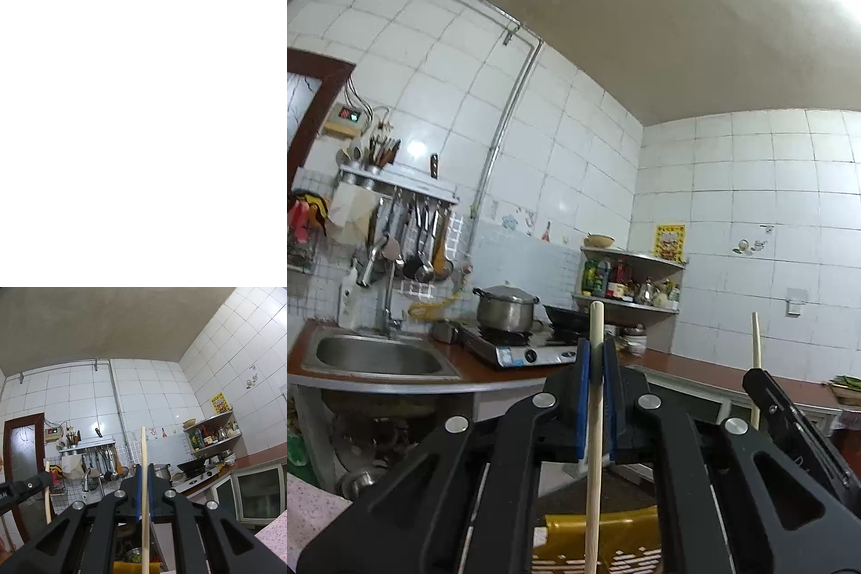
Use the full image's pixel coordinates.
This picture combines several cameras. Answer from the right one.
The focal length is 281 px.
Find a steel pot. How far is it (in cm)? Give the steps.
Location: (504, 307)
Edge pixels: (506, 285), (506, 332)
Size in the image = 332 - 285 = 47 px
Physical size ≈ 18.9 cm
Depth = focal length × physical size / size in the image = 281 × 18.9 / 47 = 113.0 cm
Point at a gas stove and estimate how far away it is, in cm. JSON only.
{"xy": [528, 351], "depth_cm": 99.6}
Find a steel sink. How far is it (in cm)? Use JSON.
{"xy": [377, 357], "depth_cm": 69.6}
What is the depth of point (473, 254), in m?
1.29
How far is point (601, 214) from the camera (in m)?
2.03
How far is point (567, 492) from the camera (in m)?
1.13
